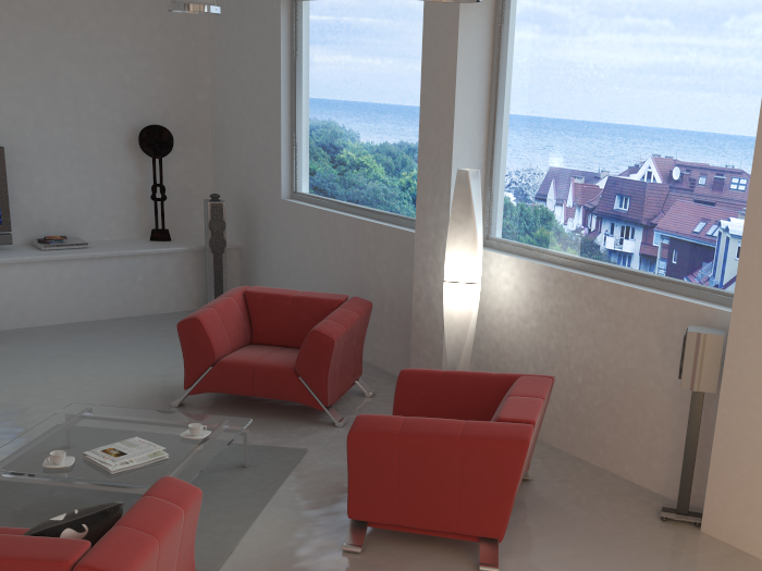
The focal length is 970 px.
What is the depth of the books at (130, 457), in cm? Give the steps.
Opposite edges: (83, 453), (168, 458)
Real span ≈ 46.0 cm
Span in the image = √((168 - 83)² + (458 - 453)²) = 85 px
Depth = focal length × real span / span in the image = 970 × 46.0 / 85 = 524.9 cm
